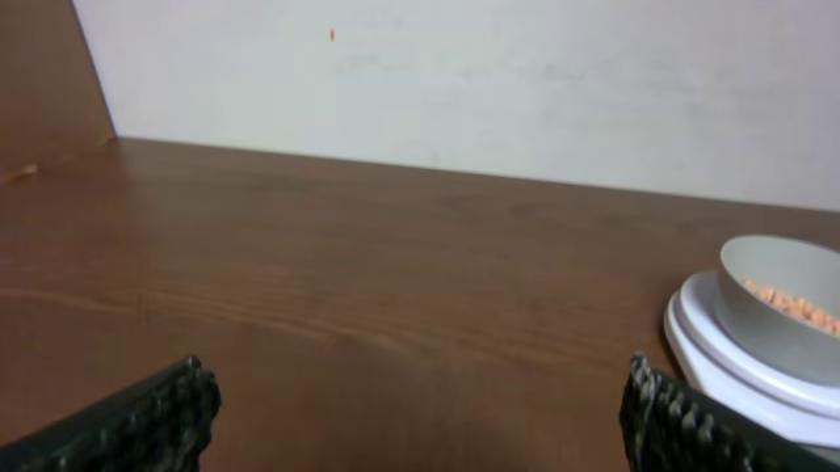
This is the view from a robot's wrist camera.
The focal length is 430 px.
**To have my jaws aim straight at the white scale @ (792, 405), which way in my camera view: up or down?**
down

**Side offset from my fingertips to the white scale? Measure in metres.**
right: 0.231 m

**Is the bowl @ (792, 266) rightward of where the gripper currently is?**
yes

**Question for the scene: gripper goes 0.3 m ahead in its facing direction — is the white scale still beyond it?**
no

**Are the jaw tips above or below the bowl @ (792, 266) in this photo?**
below

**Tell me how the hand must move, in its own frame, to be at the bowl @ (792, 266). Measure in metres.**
right: 0.285 m; down: 0.093 m; forward: 0.213 m

